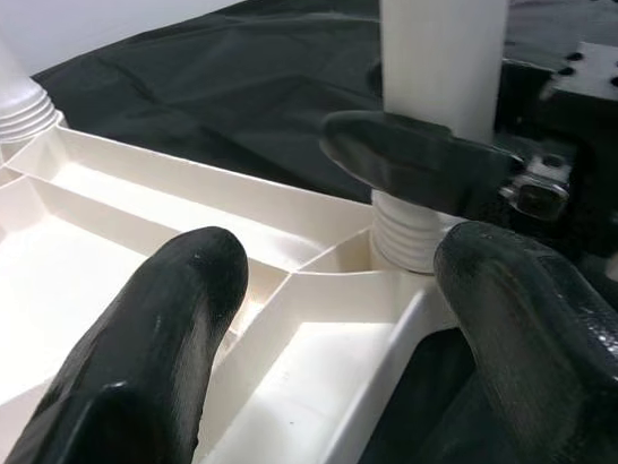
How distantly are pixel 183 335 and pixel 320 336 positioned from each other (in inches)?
5.13

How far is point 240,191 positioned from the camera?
249 millimetres

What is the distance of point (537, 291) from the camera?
0.223ft

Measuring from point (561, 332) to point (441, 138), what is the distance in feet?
0.265

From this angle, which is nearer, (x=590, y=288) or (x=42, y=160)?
(x=590, y=288)

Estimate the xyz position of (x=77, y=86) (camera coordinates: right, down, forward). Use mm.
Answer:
(-220, -139, 431)

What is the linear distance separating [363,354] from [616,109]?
0.380 feet

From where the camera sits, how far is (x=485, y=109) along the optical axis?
13.8 centimetres

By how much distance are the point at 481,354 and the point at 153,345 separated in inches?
2.21

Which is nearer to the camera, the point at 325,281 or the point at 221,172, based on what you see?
the point at 325,281

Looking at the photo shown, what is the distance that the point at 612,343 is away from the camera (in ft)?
0.196

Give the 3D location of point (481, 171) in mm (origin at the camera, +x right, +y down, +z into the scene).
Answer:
(49, -17, 132)

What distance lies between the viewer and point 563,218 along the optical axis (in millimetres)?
134

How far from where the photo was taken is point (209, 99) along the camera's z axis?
38.1 centimetres

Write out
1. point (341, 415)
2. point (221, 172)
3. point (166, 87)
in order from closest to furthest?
point (341, 415), point (221, 172), point (166, 87)

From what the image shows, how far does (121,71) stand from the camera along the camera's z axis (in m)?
0.441

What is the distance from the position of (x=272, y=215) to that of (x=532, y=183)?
0.143 meters

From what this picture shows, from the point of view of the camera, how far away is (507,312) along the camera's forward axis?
0.237 feet

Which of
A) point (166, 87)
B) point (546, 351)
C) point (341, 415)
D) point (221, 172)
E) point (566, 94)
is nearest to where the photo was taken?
point (546, 351)

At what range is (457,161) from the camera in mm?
133

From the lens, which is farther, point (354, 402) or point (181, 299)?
point (354, 402)

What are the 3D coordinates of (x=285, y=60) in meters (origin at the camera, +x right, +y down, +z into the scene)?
(-0.022, -0.160, 0.426)

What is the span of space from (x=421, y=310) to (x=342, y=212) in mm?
61
